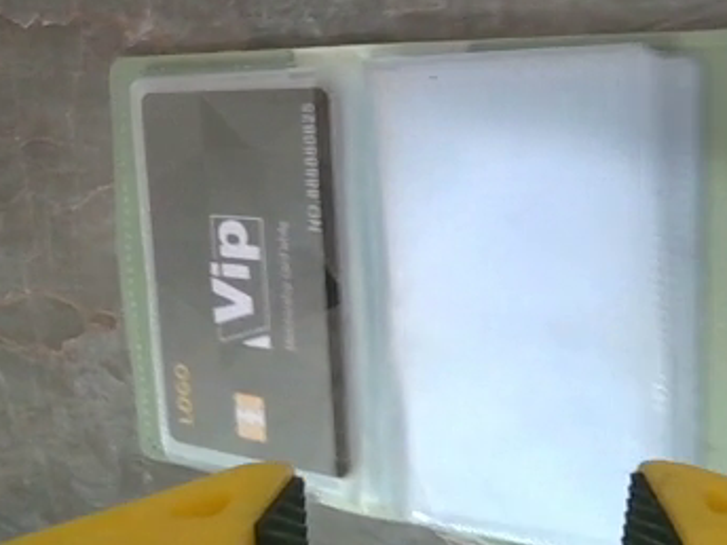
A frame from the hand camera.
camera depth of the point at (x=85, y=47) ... 21.9 cm
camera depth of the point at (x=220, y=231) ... 19.4 cm
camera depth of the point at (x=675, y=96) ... 13.2 cm
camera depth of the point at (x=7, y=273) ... 25.9 cm
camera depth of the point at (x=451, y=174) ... 15.5 cm
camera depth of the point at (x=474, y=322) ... 16.1 cm
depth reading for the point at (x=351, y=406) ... 18.3 cm
